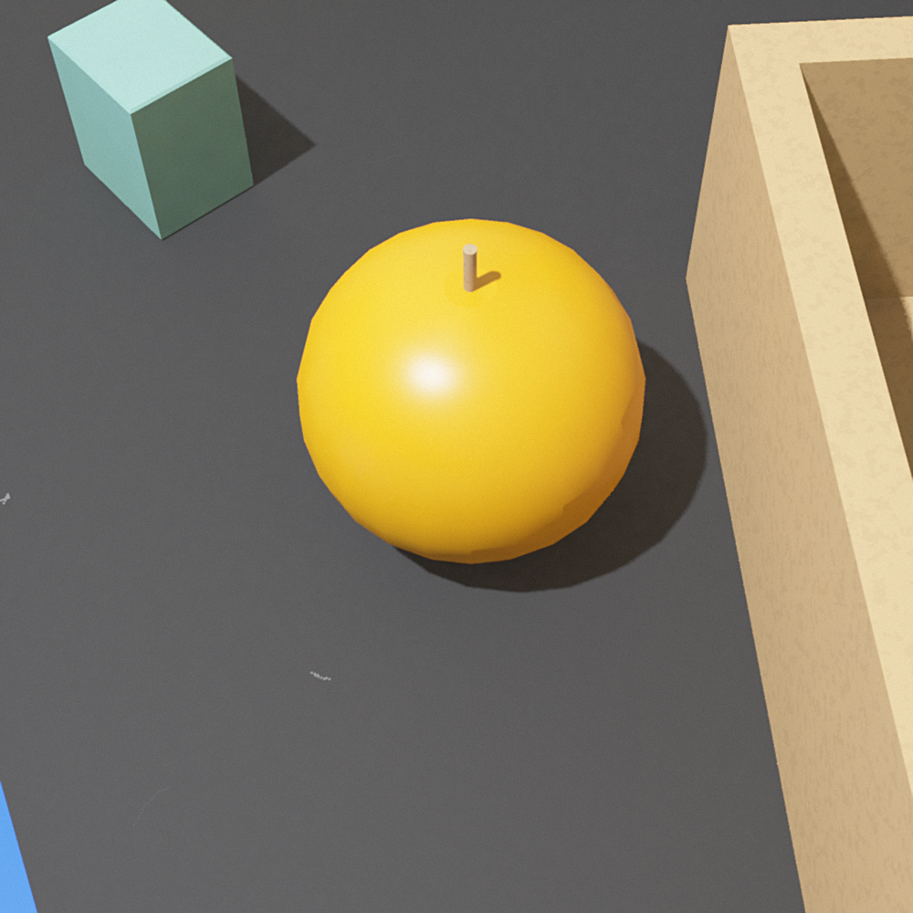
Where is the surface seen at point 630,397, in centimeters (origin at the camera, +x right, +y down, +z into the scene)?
(3.3, -1.1, 28.9)

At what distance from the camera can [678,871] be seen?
283mm

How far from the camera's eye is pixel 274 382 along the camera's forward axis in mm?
348

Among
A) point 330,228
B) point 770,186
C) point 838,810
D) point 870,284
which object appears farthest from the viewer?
point 330,228

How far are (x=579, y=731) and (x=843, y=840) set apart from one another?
0.208 ft

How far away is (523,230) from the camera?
0.971 feet

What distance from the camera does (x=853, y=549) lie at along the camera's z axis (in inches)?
9.23

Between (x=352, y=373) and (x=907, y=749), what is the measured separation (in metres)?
0.12

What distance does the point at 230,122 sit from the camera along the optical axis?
0.36 metres

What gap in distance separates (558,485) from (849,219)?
102 millimetres

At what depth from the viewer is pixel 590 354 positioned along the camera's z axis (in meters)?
0.28

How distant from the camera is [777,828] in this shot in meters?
0.29

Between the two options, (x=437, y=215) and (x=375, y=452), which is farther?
(x=437, y=215)

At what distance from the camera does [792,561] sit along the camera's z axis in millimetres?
273

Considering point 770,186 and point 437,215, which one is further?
point 437,215

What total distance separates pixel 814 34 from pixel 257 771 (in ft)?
0.59

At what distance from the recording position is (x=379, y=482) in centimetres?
28.2

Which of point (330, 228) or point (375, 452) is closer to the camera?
point (375, 452)

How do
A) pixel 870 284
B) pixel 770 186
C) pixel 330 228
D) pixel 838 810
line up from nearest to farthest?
pixel 838 810
pixel 770 186
pixel 870 284
pixel 330 228

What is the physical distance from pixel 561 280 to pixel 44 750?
0.13m

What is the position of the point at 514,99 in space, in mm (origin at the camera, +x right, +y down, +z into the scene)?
(15, -93, 400)

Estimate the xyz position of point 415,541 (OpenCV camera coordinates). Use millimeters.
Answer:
(-8, 16, 291)

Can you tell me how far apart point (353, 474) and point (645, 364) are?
3.63 inches
